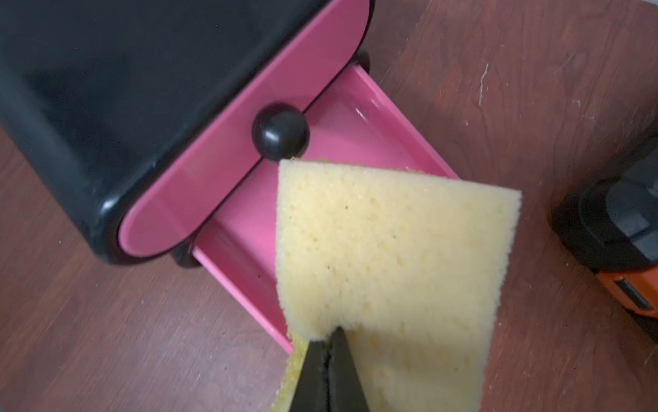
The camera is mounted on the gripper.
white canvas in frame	No.
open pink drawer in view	Yes.
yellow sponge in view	Yes.
